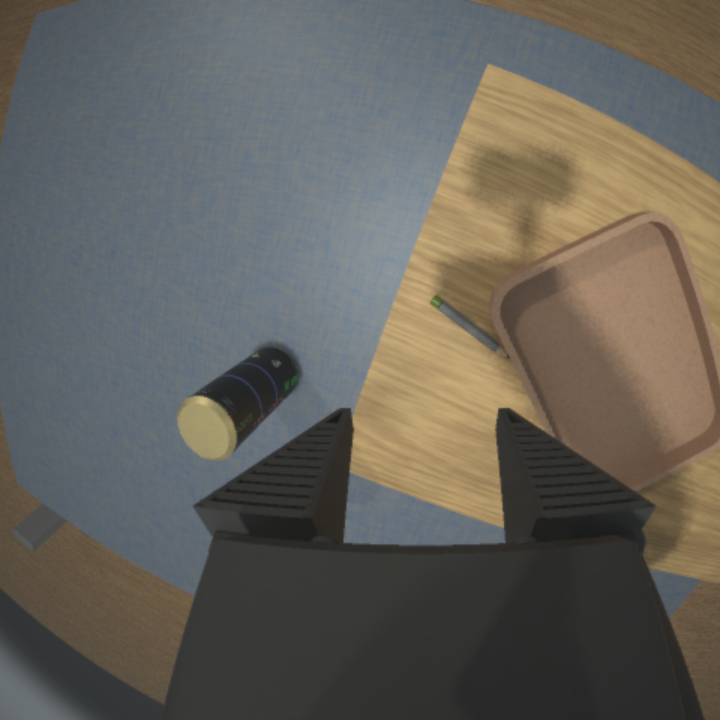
Input: If the hand keeps moving straight where it points, how far until the fingertips are level with the can?
A. 16.8 inches
B. 30.1 inches
C. 5.3 inches
D. 9.4 inches
Output: C
Input: Must the jaws be moved left so they line up with the tray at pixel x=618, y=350?
A. No
B. Yes
Output: A
Input: Checking: how far is the spot at pixel x=605, y=162 from my camera right now?
A. 6.3 inches
B. 12.4 inches
Output: B
Input: Would a move to the left bring the gripper in line with the spot at pixel x=617, y=87?
A. No
B. Yes
Output: A
Input: If the gripper were to line up with the spot at pixel x=627, y=336, would it shift left or right?
A. right
B. left
Output: A
